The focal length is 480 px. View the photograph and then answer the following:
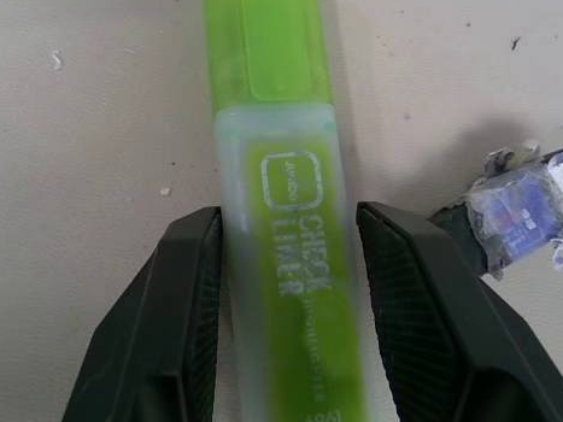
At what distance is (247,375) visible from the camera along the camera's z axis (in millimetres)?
87

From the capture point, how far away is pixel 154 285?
68 millimetres

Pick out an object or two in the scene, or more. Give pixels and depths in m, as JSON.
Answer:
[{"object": "chunky light-green highlighter", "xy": [276, 194], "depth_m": 0.094}, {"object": "tiny grey-white block", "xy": [533, 206], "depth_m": 0.101}]

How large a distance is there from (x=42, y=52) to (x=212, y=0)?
0.039 meters

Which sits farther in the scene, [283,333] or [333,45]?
[333,45]

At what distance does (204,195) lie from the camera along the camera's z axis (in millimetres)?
100

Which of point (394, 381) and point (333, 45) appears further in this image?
point (333, 45)

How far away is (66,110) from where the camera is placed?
0.098 metres

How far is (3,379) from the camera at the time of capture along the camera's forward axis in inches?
3.42

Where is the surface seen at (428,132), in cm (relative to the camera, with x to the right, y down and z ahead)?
(3.5, -1.9, 11.5)

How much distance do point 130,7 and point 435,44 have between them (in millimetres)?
75

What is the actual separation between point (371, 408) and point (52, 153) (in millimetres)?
80

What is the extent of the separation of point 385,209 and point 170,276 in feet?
0.137

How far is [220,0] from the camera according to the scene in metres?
0.096

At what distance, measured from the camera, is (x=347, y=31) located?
4.48 inches

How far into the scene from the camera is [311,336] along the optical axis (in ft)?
0.283

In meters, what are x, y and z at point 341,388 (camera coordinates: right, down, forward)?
(0.011, 0.031, 0.087)

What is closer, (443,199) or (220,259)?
(220,259)
